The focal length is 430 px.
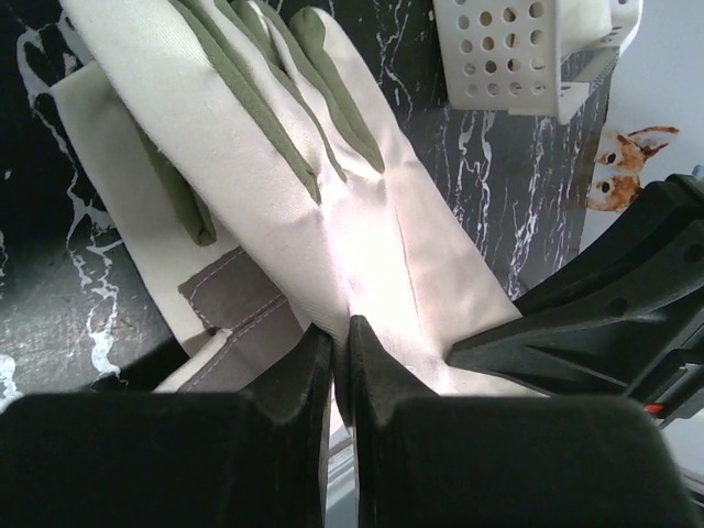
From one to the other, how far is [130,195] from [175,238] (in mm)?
26

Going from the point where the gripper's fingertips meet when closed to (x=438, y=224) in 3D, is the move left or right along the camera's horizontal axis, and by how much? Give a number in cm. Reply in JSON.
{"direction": "right", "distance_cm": 4.7}

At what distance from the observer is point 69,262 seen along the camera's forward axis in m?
0.162

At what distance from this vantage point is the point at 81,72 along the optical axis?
0.152m

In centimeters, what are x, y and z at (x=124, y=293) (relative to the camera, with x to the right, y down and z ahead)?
(-9.2, 1.1, 18.0)

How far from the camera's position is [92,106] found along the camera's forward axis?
15.7 centimetres

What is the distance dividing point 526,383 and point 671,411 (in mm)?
59

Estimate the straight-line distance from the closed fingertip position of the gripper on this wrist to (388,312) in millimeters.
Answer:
43

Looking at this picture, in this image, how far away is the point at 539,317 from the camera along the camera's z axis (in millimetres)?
195

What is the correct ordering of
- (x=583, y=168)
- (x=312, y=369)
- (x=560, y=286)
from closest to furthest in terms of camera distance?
(x=312, y=369) < (x=560, y=286) < (x=583, y=168)

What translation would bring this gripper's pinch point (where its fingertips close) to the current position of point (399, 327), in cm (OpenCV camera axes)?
(2.6, 0.8, 4.5)

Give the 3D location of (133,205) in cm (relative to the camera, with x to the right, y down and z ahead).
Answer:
(-8.6, -2.6, 17.5)

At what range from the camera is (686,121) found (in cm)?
64.7

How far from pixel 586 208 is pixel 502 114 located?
382mm

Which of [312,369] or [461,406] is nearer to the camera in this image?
[461,406]

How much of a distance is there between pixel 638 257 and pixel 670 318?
27mm

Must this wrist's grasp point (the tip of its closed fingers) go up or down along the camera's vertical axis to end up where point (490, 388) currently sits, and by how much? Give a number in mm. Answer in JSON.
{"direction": "down", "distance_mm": 43}

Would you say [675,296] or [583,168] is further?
[583,168]

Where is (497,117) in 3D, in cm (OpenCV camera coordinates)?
(14.2, -13.9, 39.6)

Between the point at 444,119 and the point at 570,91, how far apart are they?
87 mm

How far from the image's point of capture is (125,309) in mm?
182

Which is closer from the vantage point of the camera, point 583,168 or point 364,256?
point 364,256

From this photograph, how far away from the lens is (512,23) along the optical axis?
10.14 inches

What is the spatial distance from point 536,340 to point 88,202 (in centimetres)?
19.8

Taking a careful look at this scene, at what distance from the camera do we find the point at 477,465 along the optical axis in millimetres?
31

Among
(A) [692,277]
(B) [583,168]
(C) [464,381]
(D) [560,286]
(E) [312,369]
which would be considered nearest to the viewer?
(E) [312,369]

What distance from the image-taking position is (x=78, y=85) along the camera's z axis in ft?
0.499
